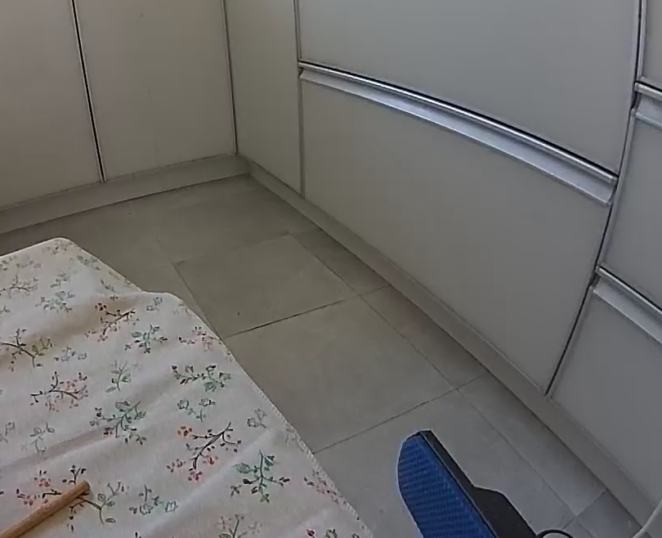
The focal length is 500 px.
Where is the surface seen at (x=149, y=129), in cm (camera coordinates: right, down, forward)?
(-48.6, -39.4, 129.3)

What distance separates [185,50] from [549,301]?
1.098 metres

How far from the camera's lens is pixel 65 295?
509 mm

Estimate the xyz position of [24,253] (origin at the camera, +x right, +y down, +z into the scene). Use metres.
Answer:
(-0.405, -0.027, 0.585)

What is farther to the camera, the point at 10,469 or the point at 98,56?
the point at 98,56

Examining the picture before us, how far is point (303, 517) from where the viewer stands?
318mm

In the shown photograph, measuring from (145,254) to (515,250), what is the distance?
2.728ft

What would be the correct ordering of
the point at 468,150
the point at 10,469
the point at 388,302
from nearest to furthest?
the point at 10,469
the point at 468,150
the point at 388,302

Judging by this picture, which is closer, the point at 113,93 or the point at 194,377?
the point at 194,377

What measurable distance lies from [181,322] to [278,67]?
811 millimetres

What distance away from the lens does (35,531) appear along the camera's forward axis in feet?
0.903

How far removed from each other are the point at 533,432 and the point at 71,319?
686mm

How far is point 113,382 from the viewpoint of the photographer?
0.415 m

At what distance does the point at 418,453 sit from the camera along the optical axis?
0.356 ft

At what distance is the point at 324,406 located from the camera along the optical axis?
76.3 cm

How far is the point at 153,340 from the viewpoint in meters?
0.468

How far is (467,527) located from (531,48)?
610 millimetres

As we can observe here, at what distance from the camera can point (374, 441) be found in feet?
2.329

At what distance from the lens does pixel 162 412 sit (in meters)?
0.388

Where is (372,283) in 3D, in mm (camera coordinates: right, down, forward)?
(88, 29, 1065)

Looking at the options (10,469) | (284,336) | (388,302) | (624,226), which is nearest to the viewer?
(10,469)

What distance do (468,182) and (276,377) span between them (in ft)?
1.419

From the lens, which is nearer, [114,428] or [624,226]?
[114,428]
